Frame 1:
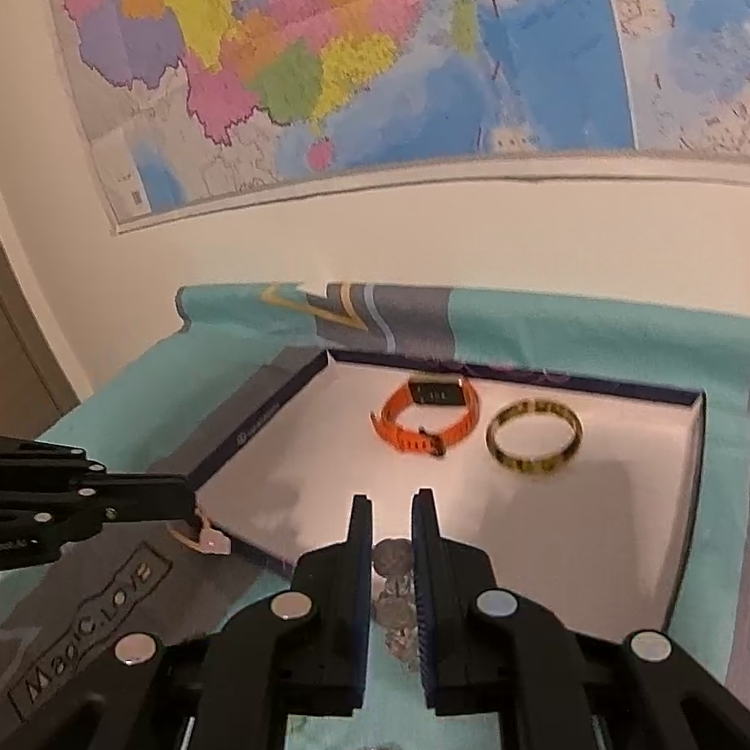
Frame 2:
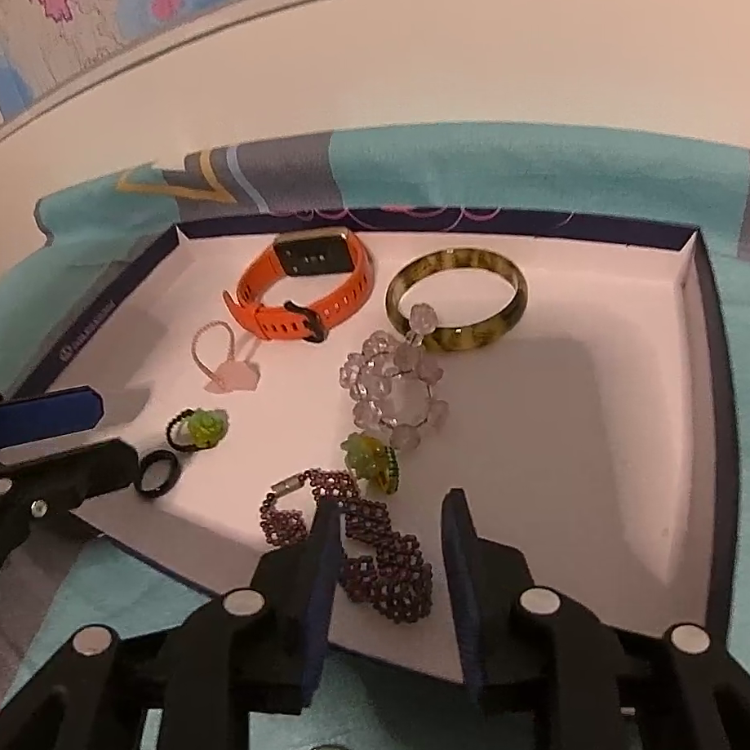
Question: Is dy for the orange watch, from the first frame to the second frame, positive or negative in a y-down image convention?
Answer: Negative.

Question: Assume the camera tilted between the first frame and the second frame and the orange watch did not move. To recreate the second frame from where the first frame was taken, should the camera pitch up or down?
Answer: Down.

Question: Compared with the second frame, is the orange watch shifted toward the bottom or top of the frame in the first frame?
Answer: Bottom.

